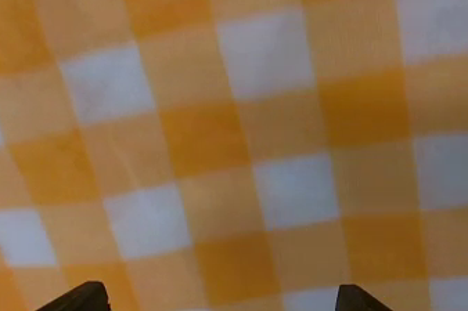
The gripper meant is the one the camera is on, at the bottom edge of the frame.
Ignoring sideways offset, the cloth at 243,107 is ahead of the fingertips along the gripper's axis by 2.5 inches.
